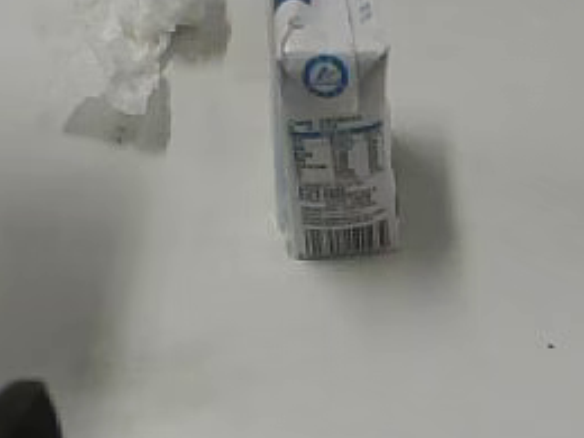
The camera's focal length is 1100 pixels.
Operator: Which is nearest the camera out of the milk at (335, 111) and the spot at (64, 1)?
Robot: Looks like the milk at (335, 111).
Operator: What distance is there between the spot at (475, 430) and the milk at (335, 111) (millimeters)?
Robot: About 107 mm.
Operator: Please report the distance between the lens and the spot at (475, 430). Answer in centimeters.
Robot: It's 33.6 cm away.
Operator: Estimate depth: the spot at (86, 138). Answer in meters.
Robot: Close to 0.432 m.
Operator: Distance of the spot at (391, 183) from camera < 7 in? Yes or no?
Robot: No
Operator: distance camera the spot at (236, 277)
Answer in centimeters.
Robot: The spot at (236, 277) sits about 38.2 cm away.
